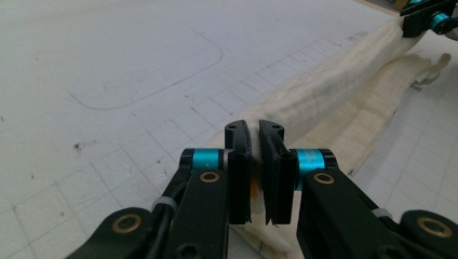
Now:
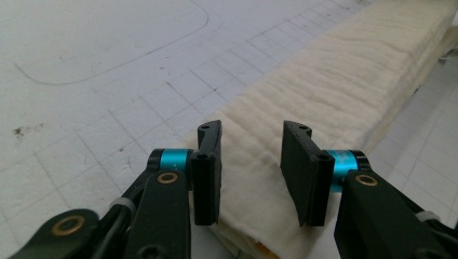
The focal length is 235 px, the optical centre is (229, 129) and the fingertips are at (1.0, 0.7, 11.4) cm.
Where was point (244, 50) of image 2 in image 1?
[254, 81]
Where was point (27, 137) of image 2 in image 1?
[84, 151]
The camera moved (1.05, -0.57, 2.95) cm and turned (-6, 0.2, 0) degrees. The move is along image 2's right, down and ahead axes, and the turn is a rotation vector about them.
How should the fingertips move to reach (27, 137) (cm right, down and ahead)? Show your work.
In image 1: (84, 151)
Lens distortion: small
Corrected for the turn = (84, 151) rotated by (6, -0.2, 0) degrees = (83, 126)
Parallax in x = 83 - 27 = 56 px
Pixels from centre = 83 - 229 = -146 px
Depth = (focal length × move right - pixels from centre × move ahead) / parallax = (235 × 1.05 - (-146) × 2.95) / 56 = (246.75 - (-430.7)) / 56 = 677.45 / 56 = 12.1 cm
Right of the camera = (x - centre x) × depth / focal length = (27 - 229) × 12.1 / 235 = -10.4 cm
Down from the camera = (y - centre y) × depth / focal length = (137 - 129) × 12.1 / 235 = 0.4 cm
From the fingertips = (right, down, depth) - fingertips = (-10.4, 0.4, 12.1) - (1.0, 0.7, 11.4) = (-11.4, -0.3, 0.7) cm
Is that point where the fingertips would close? no
